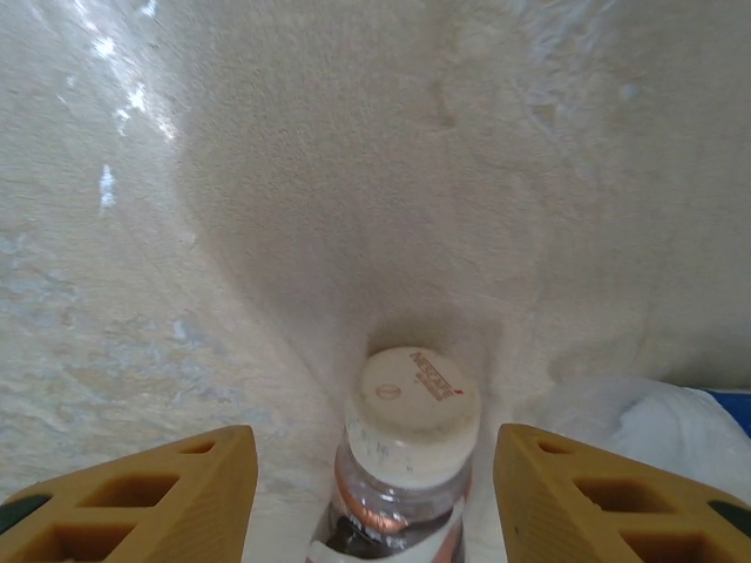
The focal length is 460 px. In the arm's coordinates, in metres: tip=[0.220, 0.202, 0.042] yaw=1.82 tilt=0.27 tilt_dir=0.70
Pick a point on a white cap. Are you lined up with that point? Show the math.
White cap: at (413, 405)
Spot straight below the gripper: (369, 393)
Gap right in the image ≈ 0.009 m
Gap up in the image ≈ -0.003 m
Image right, in the arm's axes = (cos(yaw), sin(yaw)) = (cos(1.82), sin(1.82)) = (-0.247, 0.969)
Image up, in the arm's axes = (-sin(yaw), cos(yaw)) = (-0.969, -0.247)
Move = gap right × image right + gap up × image up = 0.009 × (-0.247, 0.969) + (-0.003) × (-0.969, -0.247) = (0.001, 0.009) m
Target = tip + move = (0.220, 0.202) + (0.001, 0.009) = (0.221, 0.211) m
Length of the move = √(0.001² + 0.009²) = 0.009 m
Lined up (within 0.02 m)? 0.009 < 0.02, so yes
